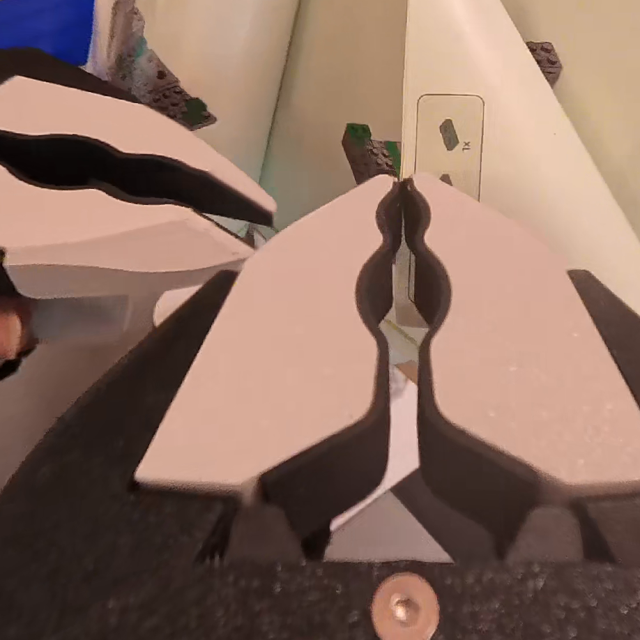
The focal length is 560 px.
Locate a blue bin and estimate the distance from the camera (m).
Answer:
[25, 12], 0.584 m

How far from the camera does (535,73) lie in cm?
13.3

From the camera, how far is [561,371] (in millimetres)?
76

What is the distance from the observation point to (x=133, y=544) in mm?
67

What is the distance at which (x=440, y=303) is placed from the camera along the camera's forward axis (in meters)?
0.09

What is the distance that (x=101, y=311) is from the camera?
17.2 cm
